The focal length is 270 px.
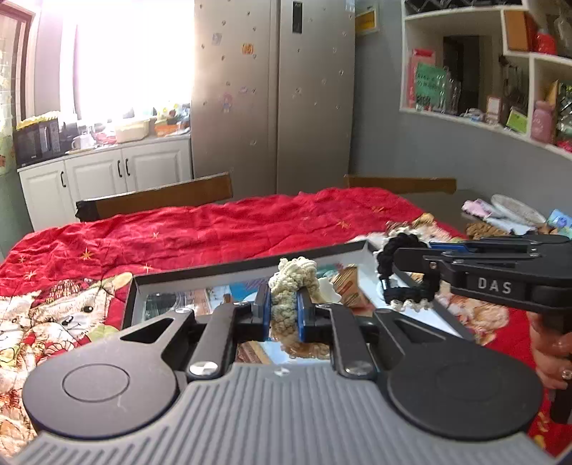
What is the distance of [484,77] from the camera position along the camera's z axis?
4.493ft

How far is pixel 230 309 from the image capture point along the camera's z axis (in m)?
0.099

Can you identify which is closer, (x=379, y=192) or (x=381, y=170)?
(x=379, y=192)

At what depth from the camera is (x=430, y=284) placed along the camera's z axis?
17.4cm

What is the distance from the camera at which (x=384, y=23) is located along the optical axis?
3.576ft

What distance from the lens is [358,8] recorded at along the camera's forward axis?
120.9 cm

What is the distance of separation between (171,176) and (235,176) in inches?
20.53

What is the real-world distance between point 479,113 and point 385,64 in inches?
23.97

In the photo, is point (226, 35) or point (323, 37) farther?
point (323, 37)

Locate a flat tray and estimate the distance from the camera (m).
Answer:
(200, 274), 0.308 m

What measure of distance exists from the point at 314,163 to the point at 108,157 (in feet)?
4.316

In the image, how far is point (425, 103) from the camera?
1.036 metres

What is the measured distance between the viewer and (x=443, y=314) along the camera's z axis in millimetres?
243

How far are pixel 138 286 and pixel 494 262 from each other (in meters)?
0.346

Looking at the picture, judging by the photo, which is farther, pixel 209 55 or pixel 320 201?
pixel 209 55

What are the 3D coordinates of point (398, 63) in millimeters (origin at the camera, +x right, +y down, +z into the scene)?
(605, -857, 1108)

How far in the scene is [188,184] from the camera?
0.713 m

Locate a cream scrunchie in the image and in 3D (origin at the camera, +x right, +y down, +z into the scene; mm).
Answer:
(291, 286), at (5, 33, 144)

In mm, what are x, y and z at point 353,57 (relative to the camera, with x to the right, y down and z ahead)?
(414, -1006, 1302)
